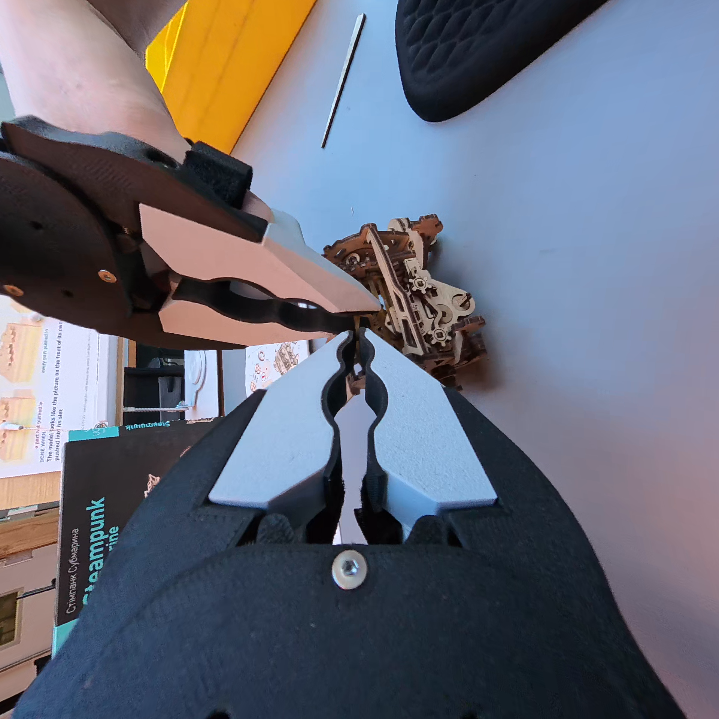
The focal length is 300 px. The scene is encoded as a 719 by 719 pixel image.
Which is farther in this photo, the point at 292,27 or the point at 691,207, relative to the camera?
the point at 292,27

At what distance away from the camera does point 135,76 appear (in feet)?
0.416

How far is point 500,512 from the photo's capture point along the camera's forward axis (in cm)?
6.2

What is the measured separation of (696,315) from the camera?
11.8 cm

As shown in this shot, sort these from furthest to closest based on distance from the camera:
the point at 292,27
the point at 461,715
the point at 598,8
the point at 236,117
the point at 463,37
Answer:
the point at 236,117
the point at 292,27
the point at 463,37
the point at 598,8
the point at 461,715

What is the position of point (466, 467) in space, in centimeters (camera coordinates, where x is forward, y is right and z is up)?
(7.1, 2.5, -2.5)

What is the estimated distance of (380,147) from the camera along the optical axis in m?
0.243

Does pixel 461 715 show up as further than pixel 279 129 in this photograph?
No

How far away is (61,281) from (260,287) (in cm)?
7.7

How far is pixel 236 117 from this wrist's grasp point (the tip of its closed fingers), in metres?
0.449

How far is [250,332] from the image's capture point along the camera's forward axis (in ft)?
0.488

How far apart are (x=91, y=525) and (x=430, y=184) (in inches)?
15.97

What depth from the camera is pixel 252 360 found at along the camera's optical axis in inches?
14.98

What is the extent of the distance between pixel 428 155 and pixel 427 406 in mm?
198

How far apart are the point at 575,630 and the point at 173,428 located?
15.35 inches

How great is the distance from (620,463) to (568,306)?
0.074 meters

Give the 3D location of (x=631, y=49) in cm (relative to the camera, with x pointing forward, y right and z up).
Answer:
(13.5, 12.1, 13.9)

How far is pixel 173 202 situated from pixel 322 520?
245mm

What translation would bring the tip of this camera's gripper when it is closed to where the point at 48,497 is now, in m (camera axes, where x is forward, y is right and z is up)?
(0.185, -0.347, -0.168)

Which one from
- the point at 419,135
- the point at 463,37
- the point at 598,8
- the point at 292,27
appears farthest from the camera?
the point at 292,27

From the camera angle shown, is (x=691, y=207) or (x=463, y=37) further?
(x=463, y=37)

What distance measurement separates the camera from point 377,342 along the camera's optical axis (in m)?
0.120

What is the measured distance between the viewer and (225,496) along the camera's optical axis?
0.215ft

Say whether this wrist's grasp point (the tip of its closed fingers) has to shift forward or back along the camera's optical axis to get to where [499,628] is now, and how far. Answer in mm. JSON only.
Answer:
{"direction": "back", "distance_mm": 109}

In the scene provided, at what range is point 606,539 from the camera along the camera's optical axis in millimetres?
134

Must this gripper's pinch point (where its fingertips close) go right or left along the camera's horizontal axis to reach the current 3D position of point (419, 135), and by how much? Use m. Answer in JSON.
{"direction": "right", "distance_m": 0.044}

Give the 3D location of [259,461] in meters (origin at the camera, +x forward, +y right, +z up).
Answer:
(0.073, -0.024, -0.025)
